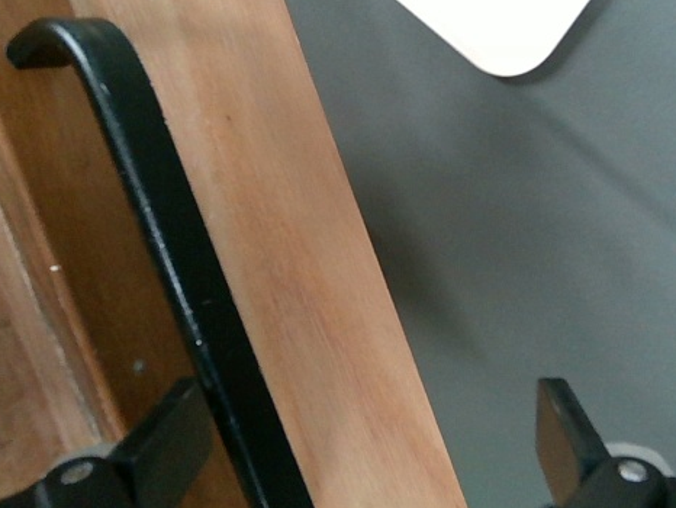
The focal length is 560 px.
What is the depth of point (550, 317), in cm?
38.1
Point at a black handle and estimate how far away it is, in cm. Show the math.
Pixel: (96, 47)
Edges: (52, 18), (308, 495)
Apparent size = √((308 - 52)² + (495 - 18)²) = 541 px
Physical size ≈ 13.1 cm
Distance = focal length · physical size / apparent size = 560 · 13.1 / 541 = 13.6 cm
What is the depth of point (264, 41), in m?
0.207
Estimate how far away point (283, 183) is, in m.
0.200
